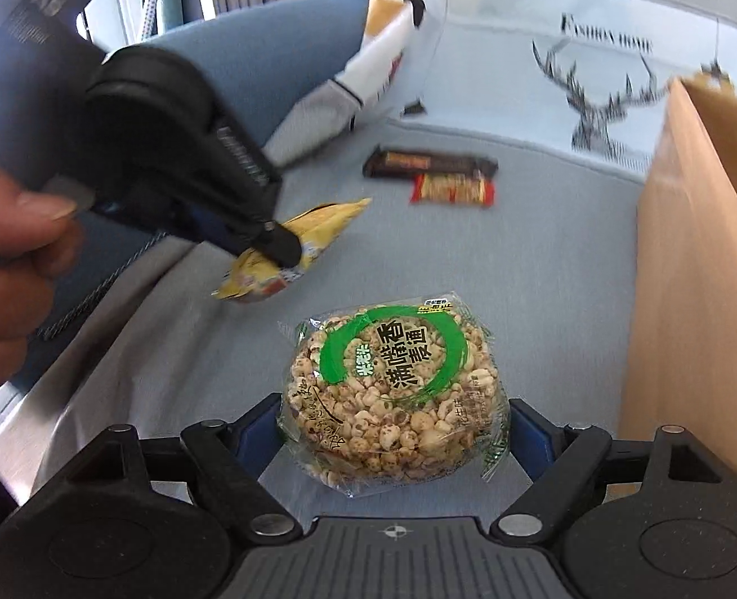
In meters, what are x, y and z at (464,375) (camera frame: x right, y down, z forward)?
(0.028, 0.023, 0.121)

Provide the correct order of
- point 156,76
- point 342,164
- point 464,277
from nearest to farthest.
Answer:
point 156,76 → point 464,277 → point 342,164

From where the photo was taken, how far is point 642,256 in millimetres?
256

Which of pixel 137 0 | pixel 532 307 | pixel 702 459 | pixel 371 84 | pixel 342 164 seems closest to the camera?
pixel 702 459

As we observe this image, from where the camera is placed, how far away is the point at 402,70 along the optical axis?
50.3cm

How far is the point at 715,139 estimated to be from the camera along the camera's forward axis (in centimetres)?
24.2

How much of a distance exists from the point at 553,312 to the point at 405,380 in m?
0.170

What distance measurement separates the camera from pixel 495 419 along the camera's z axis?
118 millimetres

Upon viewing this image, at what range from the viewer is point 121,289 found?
0.795 ft

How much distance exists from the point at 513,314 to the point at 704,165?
147mm

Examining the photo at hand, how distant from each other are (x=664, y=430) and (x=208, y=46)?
383 mm

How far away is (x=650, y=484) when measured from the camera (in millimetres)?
59

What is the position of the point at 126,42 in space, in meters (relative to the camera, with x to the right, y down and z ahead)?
(-0.599, -0.620, 0.754)

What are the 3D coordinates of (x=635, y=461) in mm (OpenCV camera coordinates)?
(59, 36, 75)

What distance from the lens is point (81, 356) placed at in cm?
21.6

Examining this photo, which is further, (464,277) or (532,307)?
(464,277)

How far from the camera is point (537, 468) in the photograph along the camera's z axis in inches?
3.91

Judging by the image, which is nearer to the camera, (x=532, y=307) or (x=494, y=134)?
(x=532, y=307)

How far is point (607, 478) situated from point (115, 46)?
115.8 centimetres

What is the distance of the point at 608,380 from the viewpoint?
8.28 inches

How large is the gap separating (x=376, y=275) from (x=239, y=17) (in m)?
0.303

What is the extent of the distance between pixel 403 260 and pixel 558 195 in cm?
16.6

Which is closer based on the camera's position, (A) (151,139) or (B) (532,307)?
(A) (151,139)
